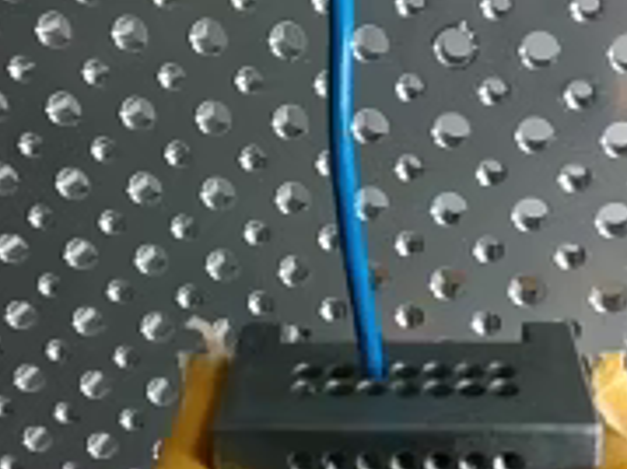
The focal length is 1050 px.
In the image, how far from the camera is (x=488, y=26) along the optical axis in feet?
0.79

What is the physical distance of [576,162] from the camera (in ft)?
0.81

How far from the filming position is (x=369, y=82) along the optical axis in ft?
0.83

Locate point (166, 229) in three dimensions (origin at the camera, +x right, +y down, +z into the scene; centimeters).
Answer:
(-3.9, -0.1, 28.1)

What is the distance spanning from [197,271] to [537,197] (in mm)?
92

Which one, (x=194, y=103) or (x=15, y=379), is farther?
(x=15, y=379)

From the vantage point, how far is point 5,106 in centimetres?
28.2

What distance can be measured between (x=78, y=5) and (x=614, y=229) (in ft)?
0.47

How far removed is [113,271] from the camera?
289 mm

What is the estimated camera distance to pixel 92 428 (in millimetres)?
310

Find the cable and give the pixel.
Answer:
(345, 110)

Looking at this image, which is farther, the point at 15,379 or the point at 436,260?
the point at 15,379

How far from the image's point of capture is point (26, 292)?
0.982 feet

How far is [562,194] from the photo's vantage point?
0.25 metres

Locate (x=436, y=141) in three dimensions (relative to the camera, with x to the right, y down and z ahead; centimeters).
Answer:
(3.0, -2.2, 25.3)

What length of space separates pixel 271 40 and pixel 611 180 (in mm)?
88

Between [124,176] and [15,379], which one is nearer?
[124,176]

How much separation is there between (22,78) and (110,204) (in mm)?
39
